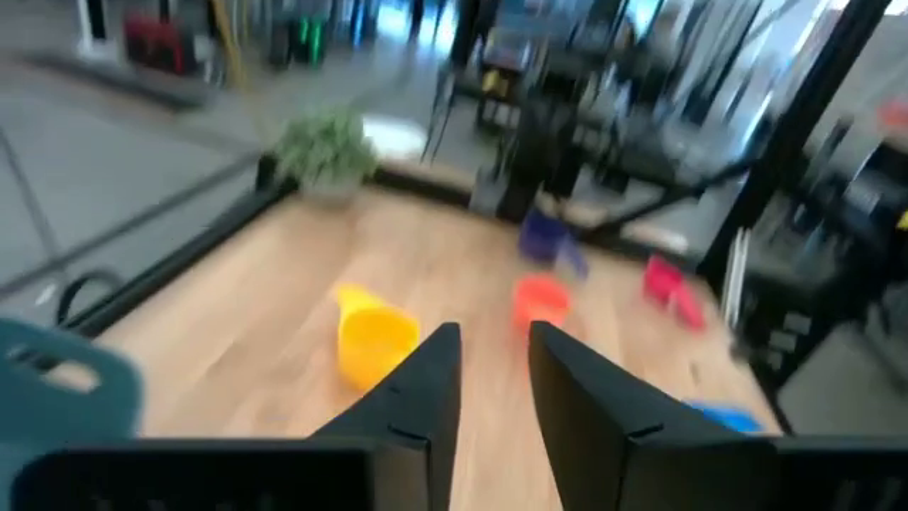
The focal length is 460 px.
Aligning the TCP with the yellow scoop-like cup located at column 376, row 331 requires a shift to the left.
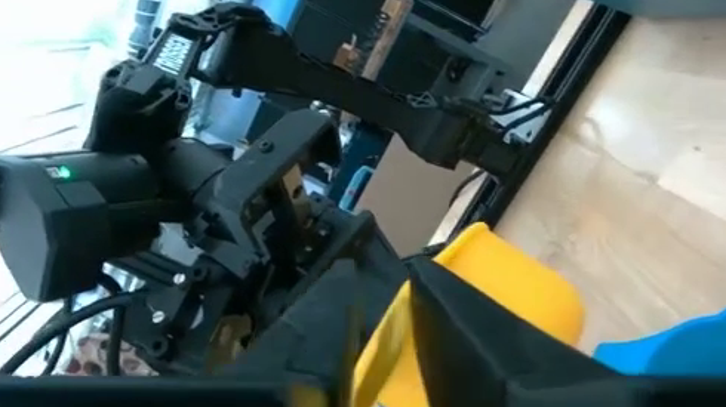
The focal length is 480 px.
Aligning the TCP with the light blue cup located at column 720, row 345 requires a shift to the right.
